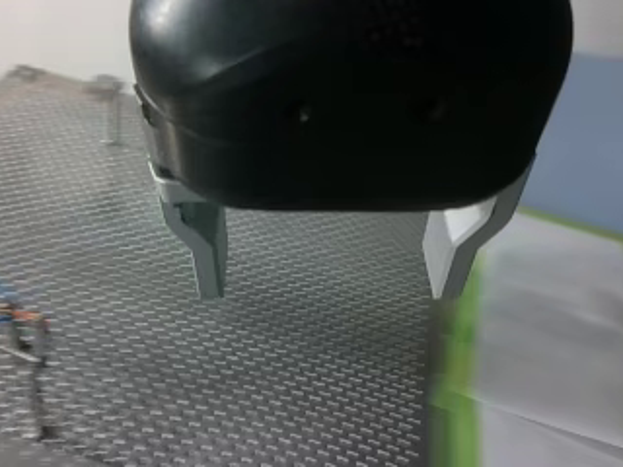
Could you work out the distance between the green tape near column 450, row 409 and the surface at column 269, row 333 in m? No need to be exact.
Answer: About 0.22 m.
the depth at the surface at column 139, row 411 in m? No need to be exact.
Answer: Maybe 0.58 m.
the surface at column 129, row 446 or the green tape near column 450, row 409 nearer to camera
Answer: The surface at column 129, row 446 is nearer.
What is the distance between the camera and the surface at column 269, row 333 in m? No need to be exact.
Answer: I'd estimate 0.69 m.
